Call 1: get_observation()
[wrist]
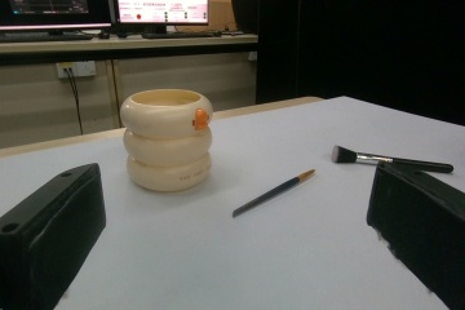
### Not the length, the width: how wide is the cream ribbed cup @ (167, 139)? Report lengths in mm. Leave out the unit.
96

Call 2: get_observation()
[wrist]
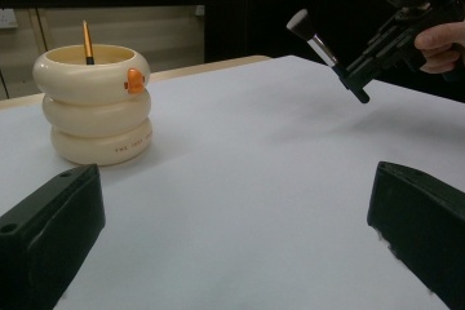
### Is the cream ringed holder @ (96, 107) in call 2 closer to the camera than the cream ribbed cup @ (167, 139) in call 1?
Yes.

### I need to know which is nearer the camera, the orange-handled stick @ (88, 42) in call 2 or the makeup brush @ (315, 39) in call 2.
orange-handled stick

